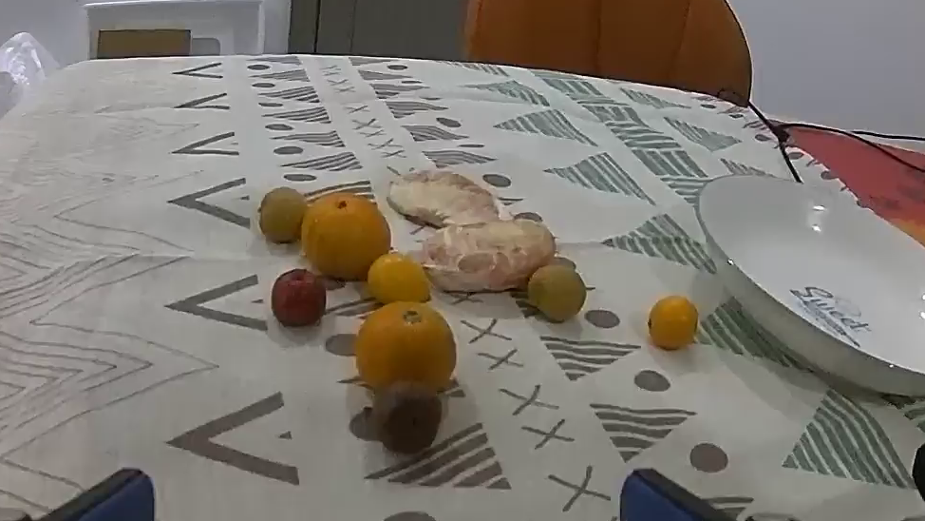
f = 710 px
To pick up the dark round fruit located at [405, 412], how wide is it across? 0.024 m
How far back from the lens is the white bowl? 0.375 m
Estimate how far from the lens the red apple is. 0.291 m
Find the depth of the dark round fruit located at [405, 412]. 0.237 m
what is distance of the small orange located at [405, 338] to the camera 0.252 m
